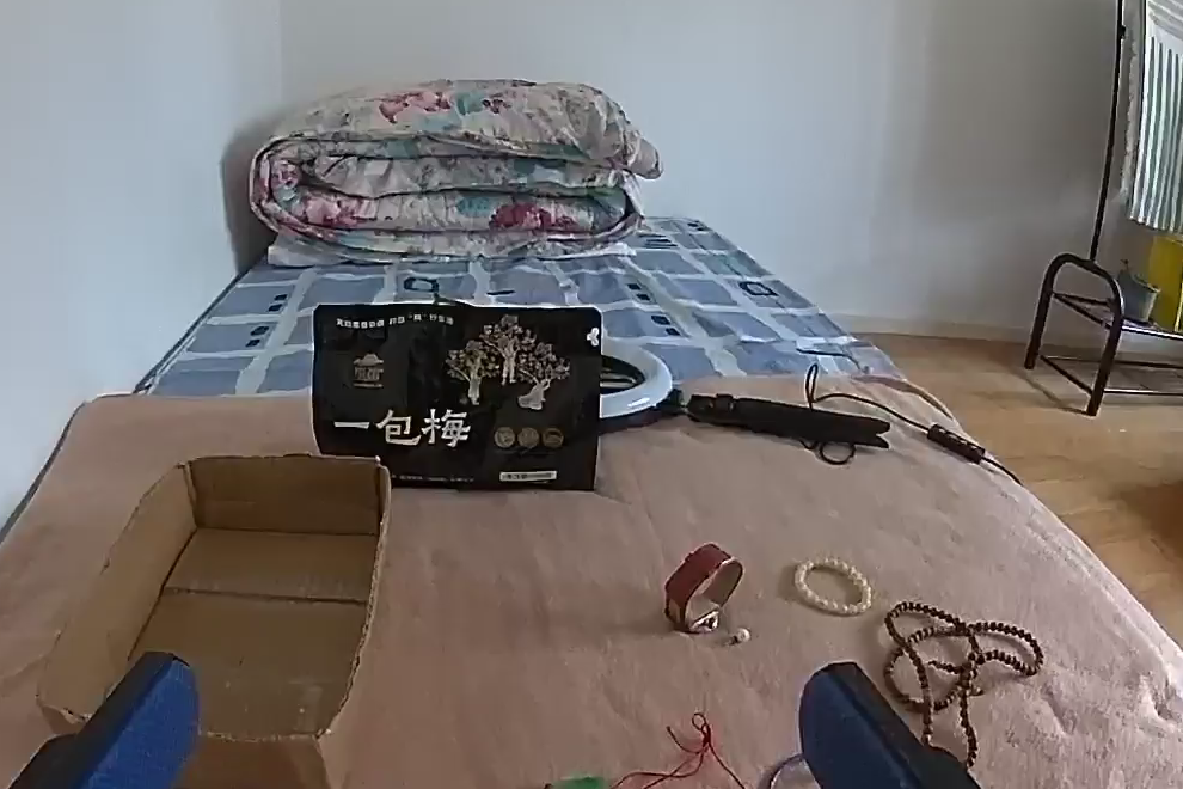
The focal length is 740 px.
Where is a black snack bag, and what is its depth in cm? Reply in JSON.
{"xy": [452, 393], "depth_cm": 59.7}
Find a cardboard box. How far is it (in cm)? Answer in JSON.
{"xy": [246, 566], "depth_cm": 51.0}
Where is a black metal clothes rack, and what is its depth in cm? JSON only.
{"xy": [1109, 312], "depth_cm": 151.5}
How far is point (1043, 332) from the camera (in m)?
1.889
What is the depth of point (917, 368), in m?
1.744
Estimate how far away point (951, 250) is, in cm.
185.3
